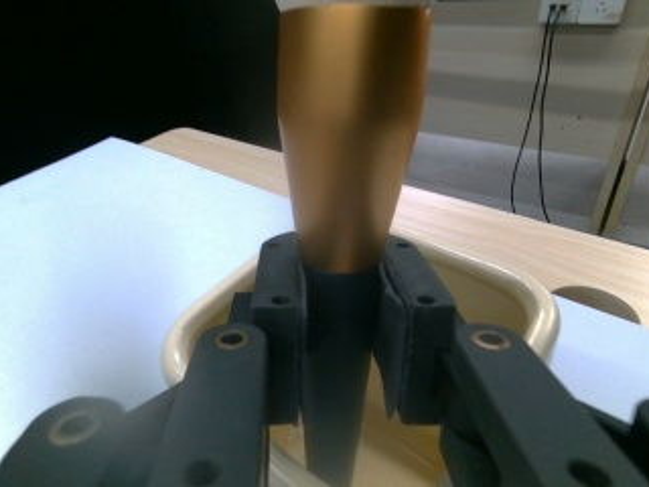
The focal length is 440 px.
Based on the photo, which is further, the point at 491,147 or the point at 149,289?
the point at 491,147

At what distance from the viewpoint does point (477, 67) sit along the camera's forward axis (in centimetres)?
128.3

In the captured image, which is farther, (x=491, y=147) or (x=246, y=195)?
(x=491, y=147)

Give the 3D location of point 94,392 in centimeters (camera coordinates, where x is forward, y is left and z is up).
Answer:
(23.2, 12.6, -8.2)

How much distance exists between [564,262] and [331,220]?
0.939ft

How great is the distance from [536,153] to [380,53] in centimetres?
141.7

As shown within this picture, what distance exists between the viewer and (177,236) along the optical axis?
0.350 m

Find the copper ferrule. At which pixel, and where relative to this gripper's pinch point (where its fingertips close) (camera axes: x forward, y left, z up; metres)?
[353, 130], offset (-0.040, -0.003, 0.025)

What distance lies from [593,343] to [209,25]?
1.168 m

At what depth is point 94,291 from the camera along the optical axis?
30.3cm

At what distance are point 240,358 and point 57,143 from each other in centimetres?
107.2

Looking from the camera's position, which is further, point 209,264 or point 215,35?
point 215,35

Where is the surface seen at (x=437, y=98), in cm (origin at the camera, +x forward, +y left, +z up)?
(140.3, -35.0, 45.5)

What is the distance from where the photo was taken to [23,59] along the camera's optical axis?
84.0 centimetres

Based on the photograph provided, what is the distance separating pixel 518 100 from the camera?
1.265 meters

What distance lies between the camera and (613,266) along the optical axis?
30.9cm

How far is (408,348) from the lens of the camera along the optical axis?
0.252 feet

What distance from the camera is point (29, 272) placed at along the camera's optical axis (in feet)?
1.077
